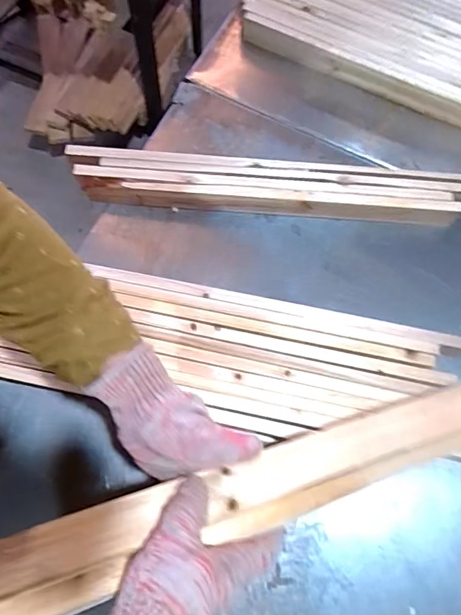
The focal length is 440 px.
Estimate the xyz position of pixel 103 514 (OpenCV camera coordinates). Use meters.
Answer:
(-0.096, 0.157, 0.337)

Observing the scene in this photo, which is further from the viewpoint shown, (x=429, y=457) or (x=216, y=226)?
(x=216, y=226)

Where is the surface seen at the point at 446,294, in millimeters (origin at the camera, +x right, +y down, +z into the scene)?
(279, -17, 570)

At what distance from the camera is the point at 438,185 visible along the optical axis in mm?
579

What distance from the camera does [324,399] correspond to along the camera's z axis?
49.5cm

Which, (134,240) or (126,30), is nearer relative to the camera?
(134,240)

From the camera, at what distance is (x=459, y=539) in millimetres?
493

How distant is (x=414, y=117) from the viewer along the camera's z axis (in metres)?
0.67

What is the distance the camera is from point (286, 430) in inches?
19.14

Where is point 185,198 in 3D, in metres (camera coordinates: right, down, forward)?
(-0.059, -0.144, 0.586)

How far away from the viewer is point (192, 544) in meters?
0.31

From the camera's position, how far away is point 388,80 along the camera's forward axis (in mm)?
671

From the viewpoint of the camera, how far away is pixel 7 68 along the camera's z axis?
1500mm

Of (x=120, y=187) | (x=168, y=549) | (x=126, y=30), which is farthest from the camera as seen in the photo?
(x=126, y=30)

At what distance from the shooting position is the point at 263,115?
67.0 centimetres

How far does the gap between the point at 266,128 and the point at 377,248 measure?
0.808 ft

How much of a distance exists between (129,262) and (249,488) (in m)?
0.34

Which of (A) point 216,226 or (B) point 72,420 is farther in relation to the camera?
(A) point 216,226

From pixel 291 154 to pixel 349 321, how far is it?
0.26 meters

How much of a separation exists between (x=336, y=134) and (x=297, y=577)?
59.7 centimetres

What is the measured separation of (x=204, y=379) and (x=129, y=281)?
0.484ft

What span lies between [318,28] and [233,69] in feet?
0.47

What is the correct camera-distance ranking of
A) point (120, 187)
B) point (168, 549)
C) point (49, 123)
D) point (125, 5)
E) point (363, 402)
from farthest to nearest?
point (49, 123) → point (125, 5) → point (120, 187) → point (363, 402) → point (168, 549)
